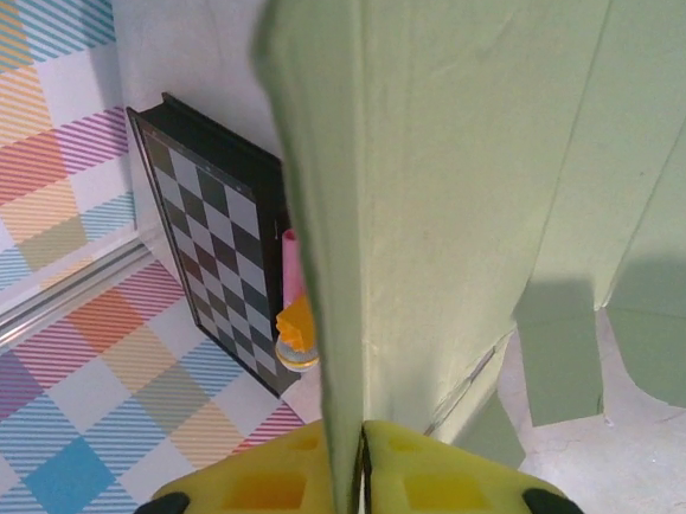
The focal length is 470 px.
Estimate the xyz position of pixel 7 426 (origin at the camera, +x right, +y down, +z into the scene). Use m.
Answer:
(-0.489, 0.248, 0.669)

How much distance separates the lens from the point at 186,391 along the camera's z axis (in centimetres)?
77.0

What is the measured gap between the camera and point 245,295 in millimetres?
498

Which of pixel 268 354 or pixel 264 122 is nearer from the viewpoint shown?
pixel 264 122

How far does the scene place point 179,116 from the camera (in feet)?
1.44

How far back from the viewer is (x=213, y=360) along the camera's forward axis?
807mm

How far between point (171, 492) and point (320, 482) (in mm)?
21

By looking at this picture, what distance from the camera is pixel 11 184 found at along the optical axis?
0.53 metres

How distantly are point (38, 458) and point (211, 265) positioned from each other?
1.421 ft

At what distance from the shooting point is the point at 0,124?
466mm

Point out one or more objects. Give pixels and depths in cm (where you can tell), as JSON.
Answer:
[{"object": "checkerboard", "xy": [210, 255], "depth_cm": 50.4}, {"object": "box", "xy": [446, 160]}]

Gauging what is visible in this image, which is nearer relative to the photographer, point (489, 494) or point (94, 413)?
point (489, 494)

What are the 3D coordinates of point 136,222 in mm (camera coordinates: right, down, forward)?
(-349, -59, 790)

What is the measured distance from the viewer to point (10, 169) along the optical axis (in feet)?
1.69

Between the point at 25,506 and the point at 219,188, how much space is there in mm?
573

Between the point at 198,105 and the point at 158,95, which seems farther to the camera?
the point at 158,95

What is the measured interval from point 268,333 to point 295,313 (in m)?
0.10

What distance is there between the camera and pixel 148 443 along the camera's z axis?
717 mm
